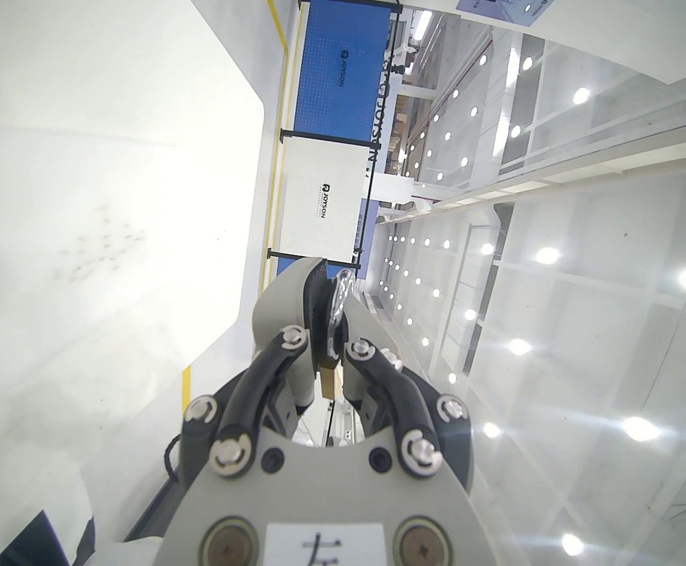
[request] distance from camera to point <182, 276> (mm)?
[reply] 439 millimeters
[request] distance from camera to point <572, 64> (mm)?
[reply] 4914 millimeters
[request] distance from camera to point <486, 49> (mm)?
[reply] 7395 millimeters
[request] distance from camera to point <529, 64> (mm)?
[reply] 6226 millimeters
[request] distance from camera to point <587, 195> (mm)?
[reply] 4924 millimeters
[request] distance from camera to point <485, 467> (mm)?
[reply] 6688 millimeters
